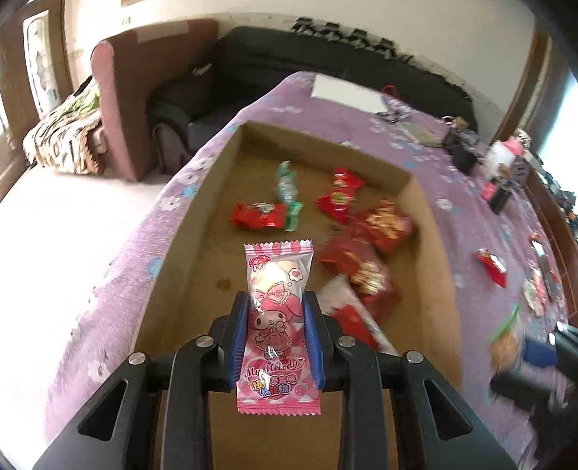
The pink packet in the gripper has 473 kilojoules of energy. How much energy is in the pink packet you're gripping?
473 kilojoules
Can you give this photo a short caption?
Gripper holding a pink snack packet over a box
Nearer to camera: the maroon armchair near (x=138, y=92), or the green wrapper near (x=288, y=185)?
green wrapper
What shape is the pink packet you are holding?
a long, narrow rectangle
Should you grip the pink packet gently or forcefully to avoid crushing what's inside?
gently
